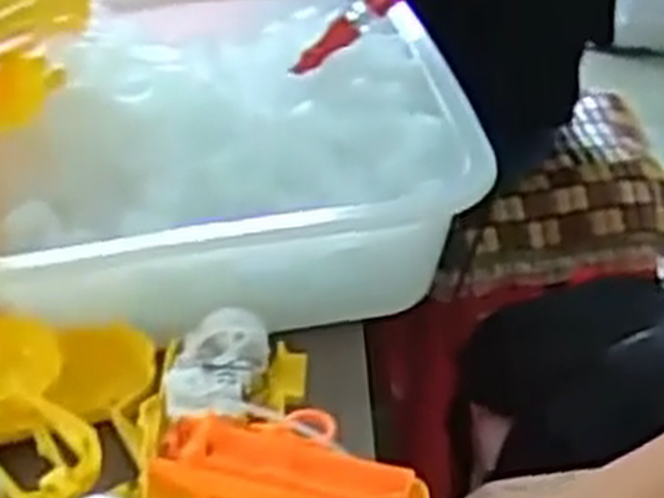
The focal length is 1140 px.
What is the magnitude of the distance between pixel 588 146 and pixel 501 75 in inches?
4.94

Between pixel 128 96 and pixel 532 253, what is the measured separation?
636 millimetres

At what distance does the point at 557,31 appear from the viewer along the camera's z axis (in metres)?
1.25

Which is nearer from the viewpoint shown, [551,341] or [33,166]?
[33,166]

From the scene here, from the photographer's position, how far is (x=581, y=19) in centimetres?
125.8

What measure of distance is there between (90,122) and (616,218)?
69.0 cm

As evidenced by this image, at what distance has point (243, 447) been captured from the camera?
514mm

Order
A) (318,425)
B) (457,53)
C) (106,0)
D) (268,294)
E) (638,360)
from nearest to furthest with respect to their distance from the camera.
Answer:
1. (318,425)
2. (268,294)
3. (106,0)
4. (638,360)
5. (457,53)

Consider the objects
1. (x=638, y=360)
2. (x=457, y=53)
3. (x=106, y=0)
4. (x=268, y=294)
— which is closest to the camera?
(x=268, y=294)

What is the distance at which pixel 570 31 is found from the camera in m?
1.26

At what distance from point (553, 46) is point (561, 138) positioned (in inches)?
4.15

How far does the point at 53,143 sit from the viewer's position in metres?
0.63

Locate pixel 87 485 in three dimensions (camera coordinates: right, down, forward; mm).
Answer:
(-106, 103, 506)

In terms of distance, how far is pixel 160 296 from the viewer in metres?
0.57

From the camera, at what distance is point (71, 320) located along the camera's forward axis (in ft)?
1.91

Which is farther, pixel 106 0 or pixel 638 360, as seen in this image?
pixel 638 360

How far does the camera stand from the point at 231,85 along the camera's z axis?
67.3 cm

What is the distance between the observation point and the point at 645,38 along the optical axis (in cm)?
228.3

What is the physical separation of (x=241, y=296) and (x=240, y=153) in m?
0.09

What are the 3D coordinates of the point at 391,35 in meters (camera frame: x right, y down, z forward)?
(0.039, -0.137, 0.739)

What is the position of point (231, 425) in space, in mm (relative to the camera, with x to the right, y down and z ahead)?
(-45, 80, 522)

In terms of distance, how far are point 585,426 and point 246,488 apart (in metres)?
0.50

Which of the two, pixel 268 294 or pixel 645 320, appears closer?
pixel 268 294
